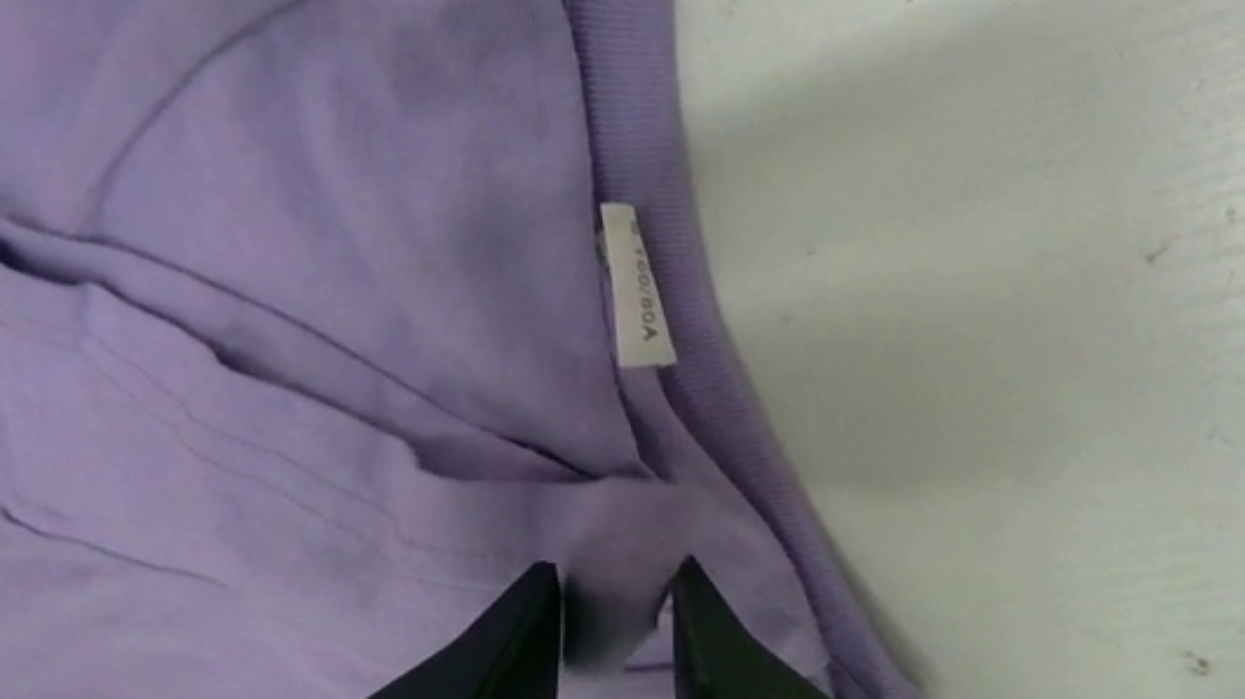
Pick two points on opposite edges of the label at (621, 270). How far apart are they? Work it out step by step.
Physical size ≈ 2.7 cm
Endpoints: (603, 205), (649, 367)
Size in the image = √((649 - 603)² + (367 - 205)²) = 168 px
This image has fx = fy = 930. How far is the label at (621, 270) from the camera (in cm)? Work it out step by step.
Depth = focal length × physical size / size in the image = 930 × 2.7 / 168 = 14.9 cm
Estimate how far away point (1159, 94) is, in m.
0.114
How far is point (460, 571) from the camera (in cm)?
19.1
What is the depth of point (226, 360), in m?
0.198
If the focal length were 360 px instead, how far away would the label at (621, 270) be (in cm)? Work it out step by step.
Depth = focal length × physical size / size in the image = 360 × 2.7 / 168 = 5.8 cm
